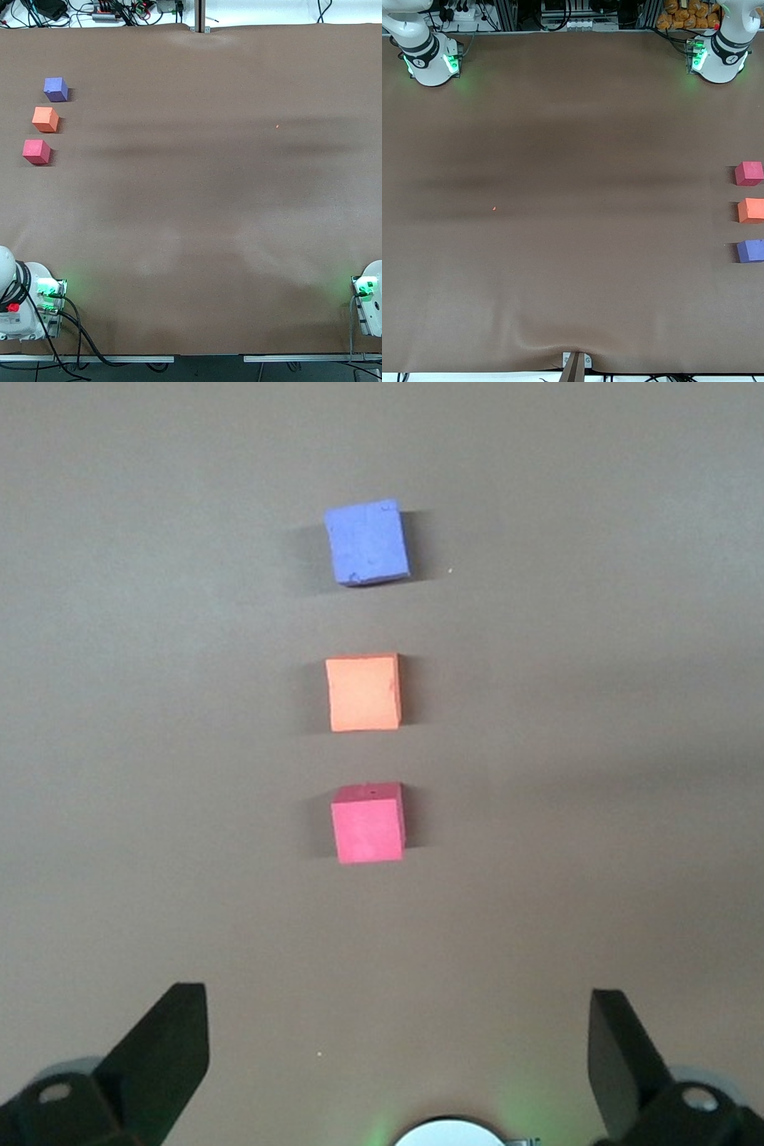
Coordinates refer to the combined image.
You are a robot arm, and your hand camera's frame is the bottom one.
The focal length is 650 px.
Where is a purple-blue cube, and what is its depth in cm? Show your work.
Position in the image: (368, 543)
Edges: (361, 505), (374, 584)
Span in the image = √((374 − 361)² + (584 − 505)²) = 80 px
Physical span ≈ 6.3 cm
Depth = focal length × physical span ÷ span in the image = 650 × 6.3 ÷ 80 = 51.2 cm
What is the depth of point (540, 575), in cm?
59.8
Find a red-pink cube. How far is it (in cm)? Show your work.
Position in the image: (368, 824)
Edges: (365, 783), (371, 862)
Span in the image = √((371 − 365)² + (862 − 783)²) = 79 px
Physical span ≈ 7.6 cm
Depth = focal length × physical span ÷ span in the image = 650 × 7.6 ÷ 79 = 62.5 cm
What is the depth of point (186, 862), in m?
0.664
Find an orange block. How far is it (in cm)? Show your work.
Position in the image: (365, 692)
Edges: (362, 655), (366, 730)
Span in the image = √((366 − 362)² + (730 − 655)²) = 75 px
Physical span ≈ 6.5 cm
Depth = focal length × physical span ÷ span in the image = 650 × 6.5 ÷ 75 = 56.3 cm
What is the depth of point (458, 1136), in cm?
72.8
